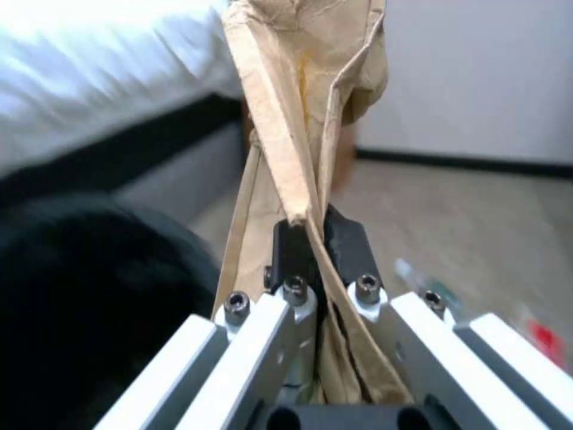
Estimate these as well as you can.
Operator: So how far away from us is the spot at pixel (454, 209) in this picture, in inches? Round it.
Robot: 36 inches, roughly.
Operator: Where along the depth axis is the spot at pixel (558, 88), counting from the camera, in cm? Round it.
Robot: It's roughly 103 centimeters from the lens.
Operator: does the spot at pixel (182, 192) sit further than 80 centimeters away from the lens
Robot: Yes
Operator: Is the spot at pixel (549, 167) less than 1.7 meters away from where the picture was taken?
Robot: Yes
